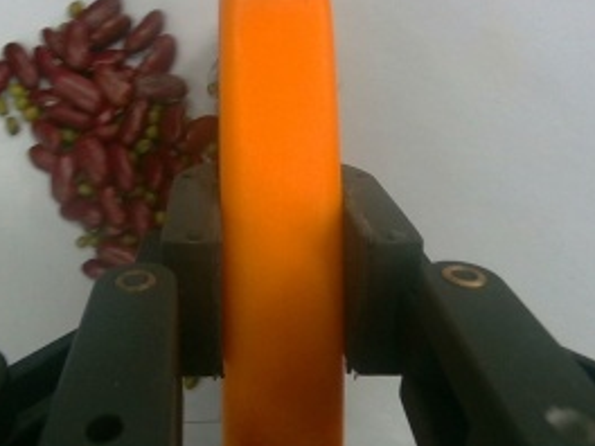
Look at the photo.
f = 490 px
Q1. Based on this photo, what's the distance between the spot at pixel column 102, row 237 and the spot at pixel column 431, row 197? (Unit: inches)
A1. It comes to 4.3 inches.

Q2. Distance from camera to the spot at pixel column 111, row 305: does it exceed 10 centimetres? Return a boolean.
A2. False

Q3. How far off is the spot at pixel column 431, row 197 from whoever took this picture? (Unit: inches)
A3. About 6.8 inches from the camera.

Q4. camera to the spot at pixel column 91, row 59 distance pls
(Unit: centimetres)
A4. Somewhere near 13.9 centimetres.

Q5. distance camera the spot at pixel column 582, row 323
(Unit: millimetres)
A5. The spot at pixel column 582, row 323 sits about 184 millimetres away.

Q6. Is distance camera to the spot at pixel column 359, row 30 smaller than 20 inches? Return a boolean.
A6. True

